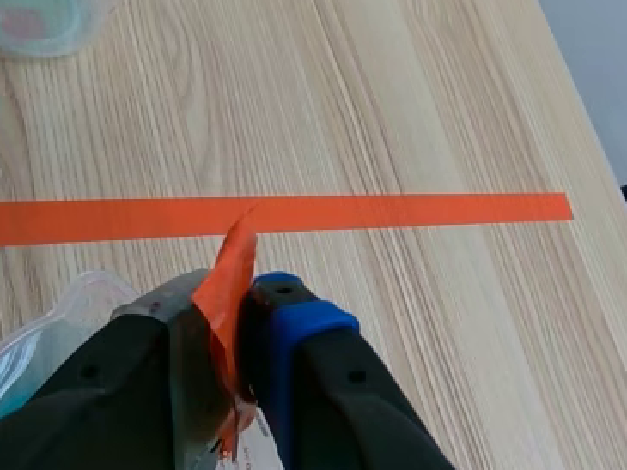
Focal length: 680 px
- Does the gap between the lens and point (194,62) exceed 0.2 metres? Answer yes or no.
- Yes
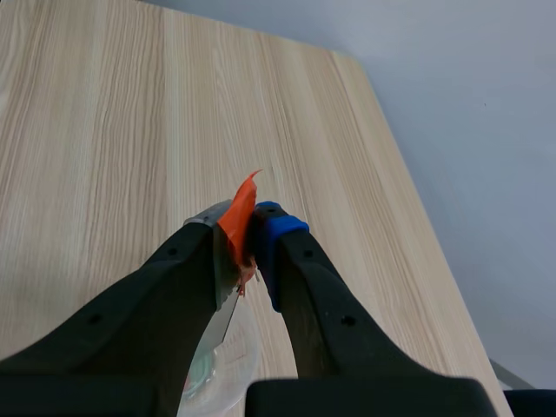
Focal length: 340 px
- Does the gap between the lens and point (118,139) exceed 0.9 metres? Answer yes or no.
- No
